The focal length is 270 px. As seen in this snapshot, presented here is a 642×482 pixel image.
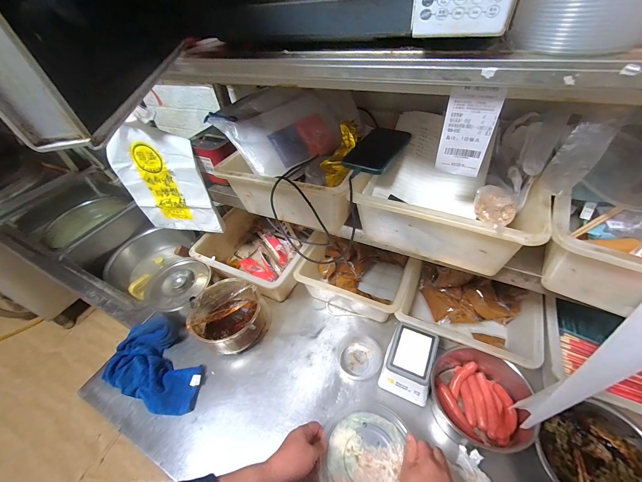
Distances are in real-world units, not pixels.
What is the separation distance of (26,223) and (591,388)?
211.2 centimetres

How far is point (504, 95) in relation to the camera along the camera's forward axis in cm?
28.9

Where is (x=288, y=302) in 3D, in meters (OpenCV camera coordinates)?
(-0.093, 0.177, 0.782)

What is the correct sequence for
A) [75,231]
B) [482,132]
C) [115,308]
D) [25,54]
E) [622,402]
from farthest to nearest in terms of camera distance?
[75,231]
[115,308]
[622,402]
[482,132]
[25,54]

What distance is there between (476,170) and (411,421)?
0.48m

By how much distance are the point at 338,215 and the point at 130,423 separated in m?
0.64

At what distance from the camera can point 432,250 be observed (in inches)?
17.64

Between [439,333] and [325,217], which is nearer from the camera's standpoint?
[325,217]

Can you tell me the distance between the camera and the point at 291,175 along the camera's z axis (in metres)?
0.58

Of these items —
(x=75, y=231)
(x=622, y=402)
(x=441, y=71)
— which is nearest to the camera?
(x=441, y=71)

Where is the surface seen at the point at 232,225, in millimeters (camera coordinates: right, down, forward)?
(-290, -52, 887)

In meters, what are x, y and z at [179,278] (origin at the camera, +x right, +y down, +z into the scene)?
(-0.390, 0.104, 0.749)

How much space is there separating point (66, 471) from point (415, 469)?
5.559ft

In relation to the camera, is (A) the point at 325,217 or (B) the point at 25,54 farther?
(A) the point at 325,217

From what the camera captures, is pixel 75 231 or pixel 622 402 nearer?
pixel 622 402

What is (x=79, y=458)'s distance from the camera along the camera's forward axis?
124.8 centimetres

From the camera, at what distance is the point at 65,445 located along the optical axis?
4.145 feet

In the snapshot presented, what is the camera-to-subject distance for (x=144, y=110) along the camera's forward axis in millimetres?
583

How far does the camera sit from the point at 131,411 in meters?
0.61

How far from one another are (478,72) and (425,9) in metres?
0.08

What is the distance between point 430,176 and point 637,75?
10.99 inches

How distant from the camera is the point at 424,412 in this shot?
22.07 inches

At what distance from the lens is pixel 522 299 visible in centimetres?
63.2
